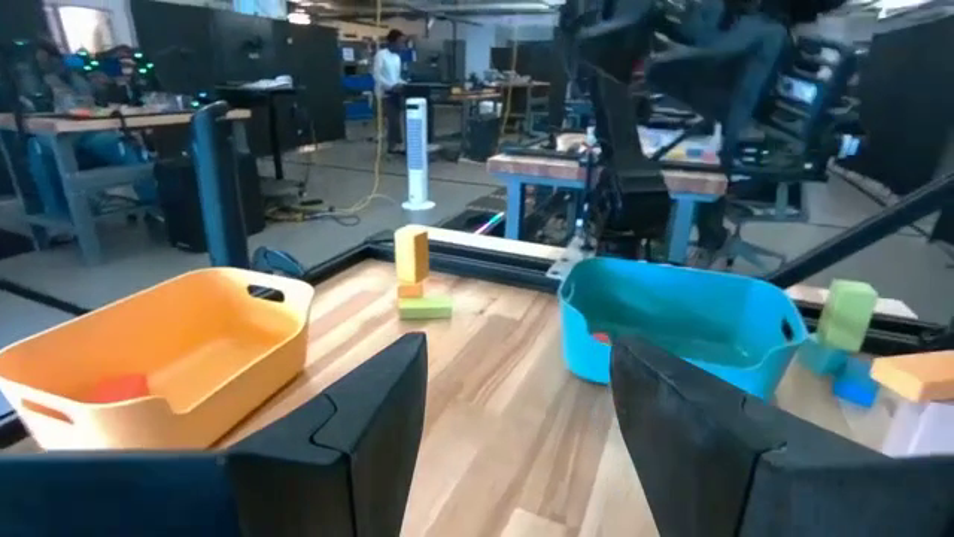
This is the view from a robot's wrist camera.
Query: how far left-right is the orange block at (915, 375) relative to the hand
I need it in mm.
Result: right by 253
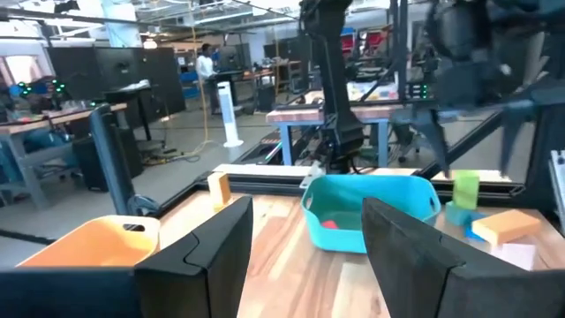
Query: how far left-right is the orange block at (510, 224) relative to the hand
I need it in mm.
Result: right by 236
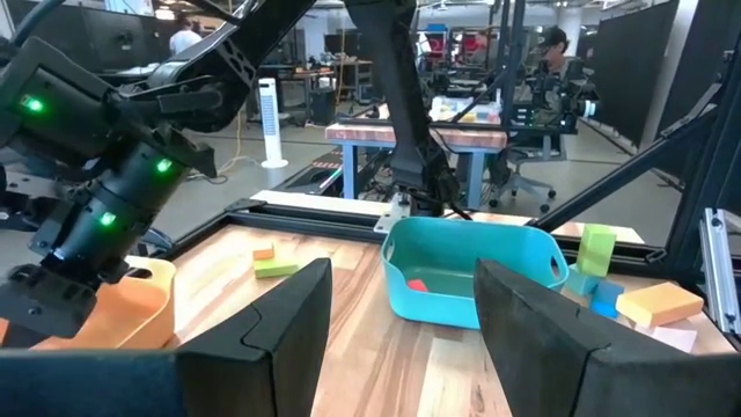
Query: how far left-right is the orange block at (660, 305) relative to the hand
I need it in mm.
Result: right by 222
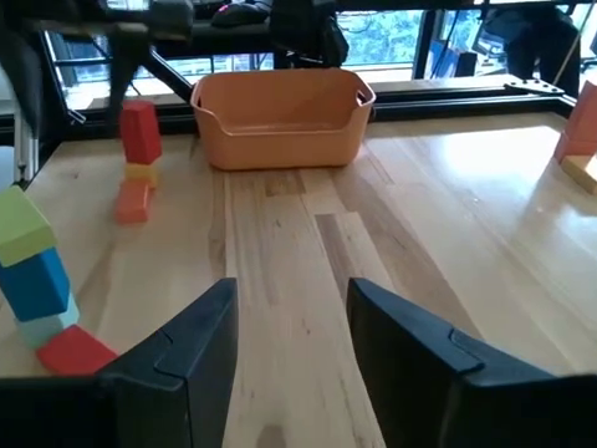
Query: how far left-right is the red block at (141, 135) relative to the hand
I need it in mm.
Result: left by 135
